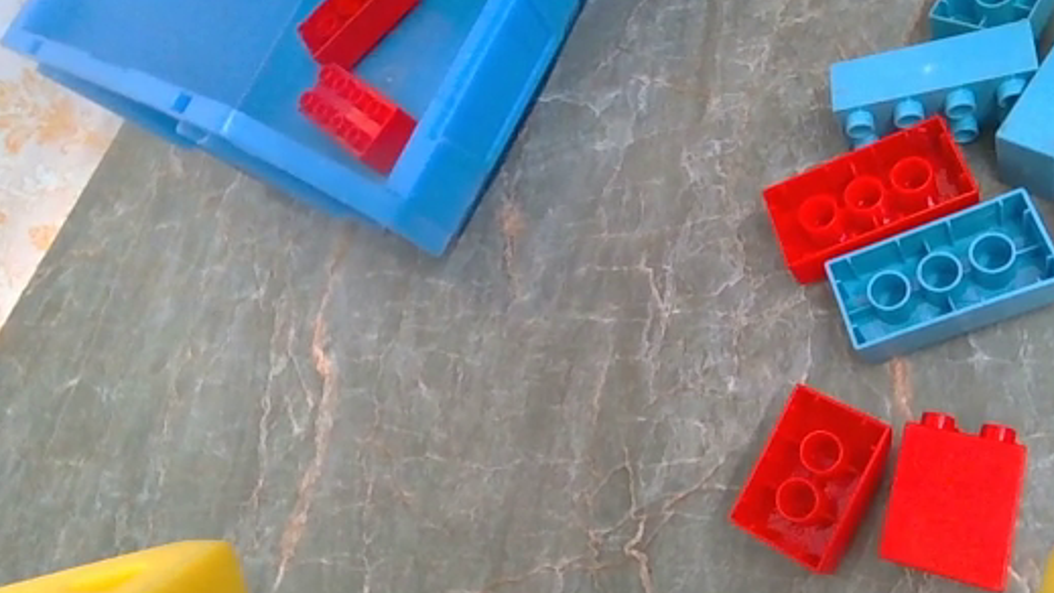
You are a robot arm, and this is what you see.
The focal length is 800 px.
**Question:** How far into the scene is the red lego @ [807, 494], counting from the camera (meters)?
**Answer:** Approximately 0.245m

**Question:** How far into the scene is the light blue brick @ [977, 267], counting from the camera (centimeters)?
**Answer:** Approximately 23.8cm

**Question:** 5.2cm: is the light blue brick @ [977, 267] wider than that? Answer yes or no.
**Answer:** No

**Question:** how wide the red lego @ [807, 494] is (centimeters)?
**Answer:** Approximately 3.4cm

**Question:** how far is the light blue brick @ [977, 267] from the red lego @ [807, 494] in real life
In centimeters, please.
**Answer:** Approximately 8.6cm

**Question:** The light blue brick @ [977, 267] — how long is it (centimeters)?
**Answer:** Approximately 6.4cm

